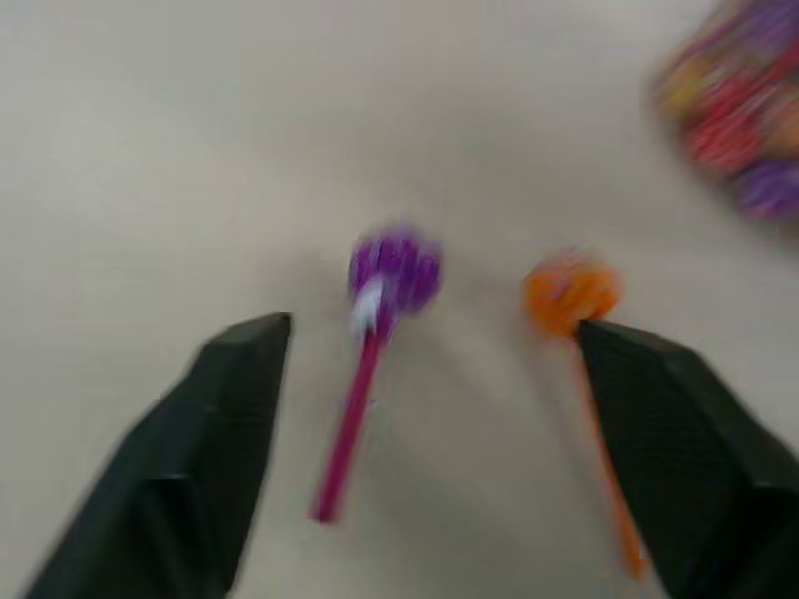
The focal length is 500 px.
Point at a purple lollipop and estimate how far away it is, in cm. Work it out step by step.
Pixel: (769, 186)
Endpoints: (768, 160), (768, 217)
Apparent size = 217 - 160 = 57 px
True size: about 2.3 cm
Distance = focal length * true size / apparent size = 500 * 2.3 / 57 = 20.2 cm
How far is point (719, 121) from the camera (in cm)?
20.2
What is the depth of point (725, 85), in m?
0.20
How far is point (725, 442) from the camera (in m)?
0.06
